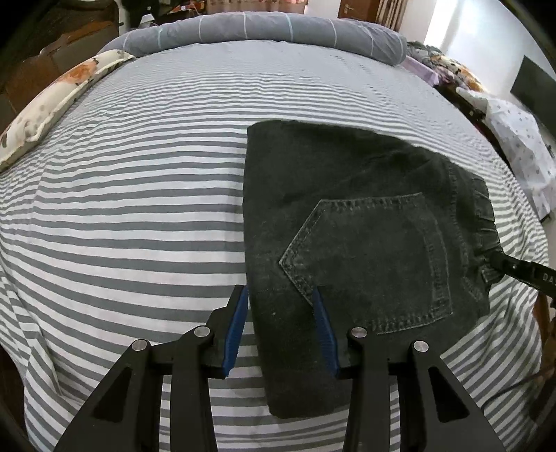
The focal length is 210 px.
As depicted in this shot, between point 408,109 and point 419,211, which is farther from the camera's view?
point 408,109

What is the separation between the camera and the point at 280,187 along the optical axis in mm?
154

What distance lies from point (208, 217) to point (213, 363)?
11.8 cm

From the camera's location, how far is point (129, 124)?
0.220 metres

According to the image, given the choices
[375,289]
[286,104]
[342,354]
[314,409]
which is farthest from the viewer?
[286,104]

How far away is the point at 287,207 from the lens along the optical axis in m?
0.148

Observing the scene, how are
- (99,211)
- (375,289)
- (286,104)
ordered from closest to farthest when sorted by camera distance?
(375,289) < (99,211) < (286,104)

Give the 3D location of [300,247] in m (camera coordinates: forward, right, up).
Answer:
(0.135, 0.013, -0.008)

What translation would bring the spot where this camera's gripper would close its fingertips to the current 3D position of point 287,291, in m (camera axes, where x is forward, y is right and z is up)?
(-0.009, 0.005, 0.002)

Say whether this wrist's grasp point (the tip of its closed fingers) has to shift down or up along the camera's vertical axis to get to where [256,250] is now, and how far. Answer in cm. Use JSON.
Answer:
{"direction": "up", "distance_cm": 2.5}

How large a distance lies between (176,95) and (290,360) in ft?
1.261

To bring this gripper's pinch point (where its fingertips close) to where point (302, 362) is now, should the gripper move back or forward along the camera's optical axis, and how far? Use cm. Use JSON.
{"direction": "back", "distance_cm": 2.6}

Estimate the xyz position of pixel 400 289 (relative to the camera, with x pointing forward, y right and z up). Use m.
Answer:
(0.128, 0.083, -0.038)

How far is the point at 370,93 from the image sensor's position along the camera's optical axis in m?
0.352

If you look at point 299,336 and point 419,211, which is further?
point 419,211

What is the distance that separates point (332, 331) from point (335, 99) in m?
0.354

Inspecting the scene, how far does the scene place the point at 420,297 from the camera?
0.126 metres

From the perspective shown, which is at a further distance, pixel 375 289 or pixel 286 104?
pixel 286 104

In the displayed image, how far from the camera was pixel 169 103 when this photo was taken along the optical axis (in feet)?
0.825

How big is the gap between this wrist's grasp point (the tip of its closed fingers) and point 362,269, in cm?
5.6

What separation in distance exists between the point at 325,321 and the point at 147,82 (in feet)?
1.729

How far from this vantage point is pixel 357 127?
10.21 inches

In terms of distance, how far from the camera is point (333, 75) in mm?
381

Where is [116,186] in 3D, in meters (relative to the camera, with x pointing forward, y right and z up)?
(0.165, -0.163, 0.048)

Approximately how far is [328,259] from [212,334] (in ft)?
0.280

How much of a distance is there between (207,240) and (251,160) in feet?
0.235

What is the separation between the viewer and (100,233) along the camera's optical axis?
0.460ft
